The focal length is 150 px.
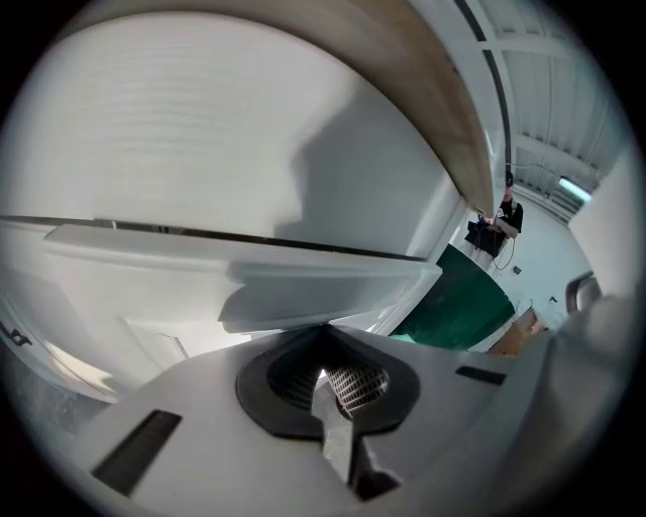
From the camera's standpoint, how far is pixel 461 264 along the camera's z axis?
0.915 feet
